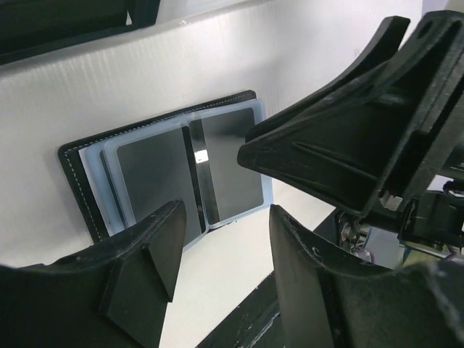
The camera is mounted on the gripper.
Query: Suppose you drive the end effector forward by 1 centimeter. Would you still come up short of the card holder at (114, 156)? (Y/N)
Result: Y.
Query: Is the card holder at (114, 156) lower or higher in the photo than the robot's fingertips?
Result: Higher.
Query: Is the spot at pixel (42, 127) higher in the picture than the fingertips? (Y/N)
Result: Y.
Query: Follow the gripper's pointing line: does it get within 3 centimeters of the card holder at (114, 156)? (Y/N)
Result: N.
